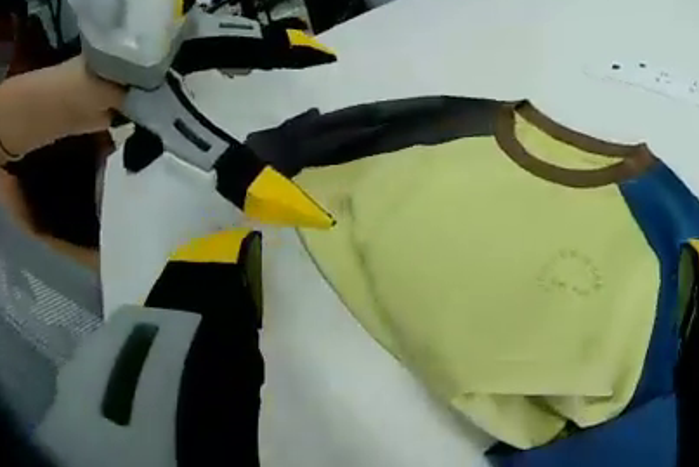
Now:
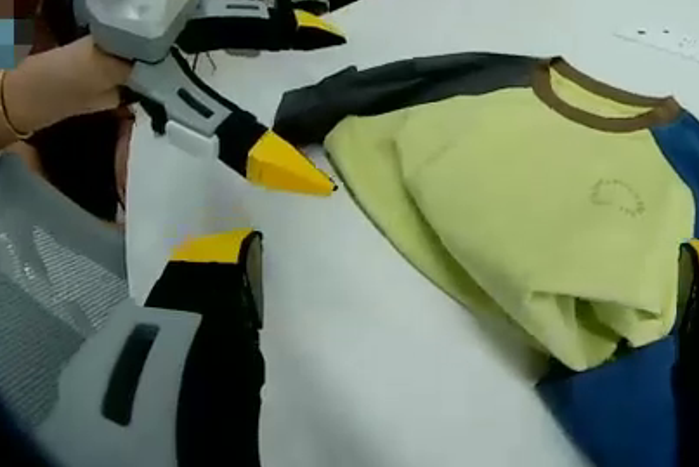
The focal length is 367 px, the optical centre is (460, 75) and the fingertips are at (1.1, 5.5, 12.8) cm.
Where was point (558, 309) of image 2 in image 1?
[494, 403]
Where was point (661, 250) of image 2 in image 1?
[617, 332]
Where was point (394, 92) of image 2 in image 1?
[354, 140]
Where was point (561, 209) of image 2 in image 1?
[513, 286]
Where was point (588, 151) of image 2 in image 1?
[549, 212]
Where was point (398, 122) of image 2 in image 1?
[354, 174]
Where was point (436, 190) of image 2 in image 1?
[388, 256]
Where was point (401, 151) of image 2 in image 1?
[356, 209]
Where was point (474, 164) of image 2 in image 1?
[429, 226]
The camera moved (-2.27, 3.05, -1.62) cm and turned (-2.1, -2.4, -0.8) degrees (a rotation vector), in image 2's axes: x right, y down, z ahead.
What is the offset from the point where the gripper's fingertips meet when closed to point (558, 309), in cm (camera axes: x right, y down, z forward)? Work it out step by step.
Match in image 1: (494, 403)
Lens distortion: too large to triangulate
Depth by eye ≈ 11.9 cm
Right of the camera ≈ 3.8 cm
Down from the camera ≈ 9.2 cm
Offset = (right, down, depth) - fingertips = (3.8, 9.2, 11.9) - (1.1, 5.5, 12.8) = (2.7, 3.7, -0.9) cm
Between the fingers? no
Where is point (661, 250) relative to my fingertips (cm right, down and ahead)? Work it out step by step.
Match in image 1: (617, 332)
Lens distortion: too large to triangulate
Depth by eye ≈ 15.0 cm
Right of the camera ≈ 10.2 cm
Down from the camera ≈ 8.9 cm
Offset = (right, down, depth) - fingertips = (10.2, 8.9, 15.0) - (1.1, 5.5, 12.8) = (9.1, 3.4, 2.2) cm
Between the fingers? no
